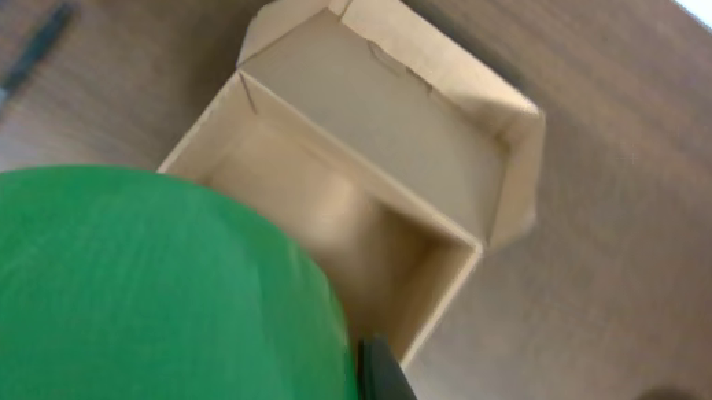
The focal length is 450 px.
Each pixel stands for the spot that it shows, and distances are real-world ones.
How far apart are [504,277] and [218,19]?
329mm

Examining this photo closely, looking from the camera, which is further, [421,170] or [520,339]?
[520,339]

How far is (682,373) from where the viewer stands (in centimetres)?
40.2

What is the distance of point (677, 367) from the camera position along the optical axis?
402 mm

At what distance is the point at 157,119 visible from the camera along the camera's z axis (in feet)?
1.188

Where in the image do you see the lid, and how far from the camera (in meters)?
(384,102), 0.327 meters

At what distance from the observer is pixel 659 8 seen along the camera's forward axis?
418mm

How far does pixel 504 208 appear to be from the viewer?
1.009 ft

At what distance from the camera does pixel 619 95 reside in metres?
0.409

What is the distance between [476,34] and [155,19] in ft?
0.911

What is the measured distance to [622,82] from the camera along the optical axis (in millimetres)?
410

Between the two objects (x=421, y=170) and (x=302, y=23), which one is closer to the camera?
(x=421, y=170)

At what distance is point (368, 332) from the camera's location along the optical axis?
372 millimetres

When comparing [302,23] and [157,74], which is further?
[157,74]

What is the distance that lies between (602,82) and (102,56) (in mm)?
438

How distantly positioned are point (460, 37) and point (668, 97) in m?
0.202

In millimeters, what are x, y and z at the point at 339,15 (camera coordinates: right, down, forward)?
(-14, -153, 365)

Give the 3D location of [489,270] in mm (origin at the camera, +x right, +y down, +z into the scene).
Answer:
(114, 61, 387)
